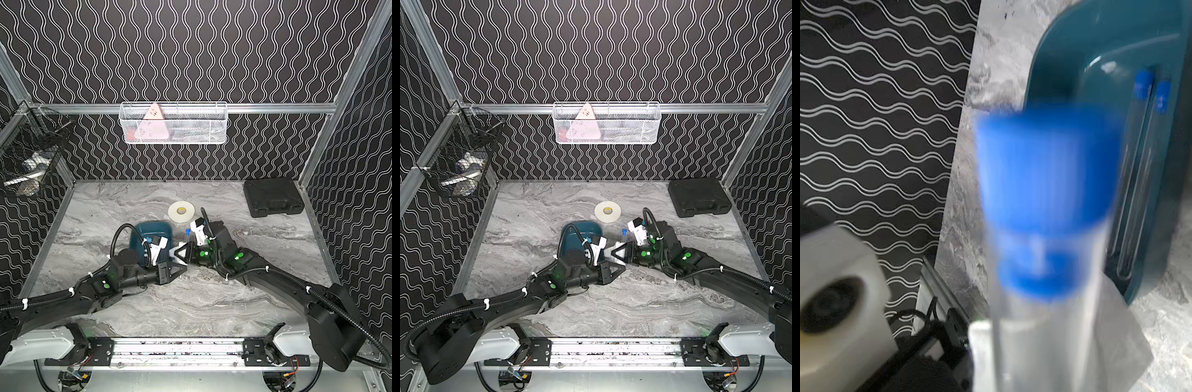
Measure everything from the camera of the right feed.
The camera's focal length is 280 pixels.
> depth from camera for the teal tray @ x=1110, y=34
0.250m, roughly.
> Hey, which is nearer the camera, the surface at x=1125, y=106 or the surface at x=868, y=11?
The surface at x=1125, y=106 is closer to the camera.
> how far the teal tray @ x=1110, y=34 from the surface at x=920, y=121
Estimated: 0.476m.
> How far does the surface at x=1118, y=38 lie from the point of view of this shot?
It's about 0.251m away.
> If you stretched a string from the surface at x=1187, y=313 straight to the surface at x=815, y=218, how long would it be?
About 0.239m apart.
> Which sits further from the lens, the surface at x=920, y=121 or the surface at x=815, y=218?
Farther: the surface at x=920, y=121
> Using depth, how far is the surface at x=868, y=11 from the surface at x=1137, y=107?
It comes to 0.544m.
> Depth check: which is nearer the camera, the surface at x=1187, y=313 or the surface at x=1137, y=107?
Pretty sure it's the surface at x=1187, y=313.
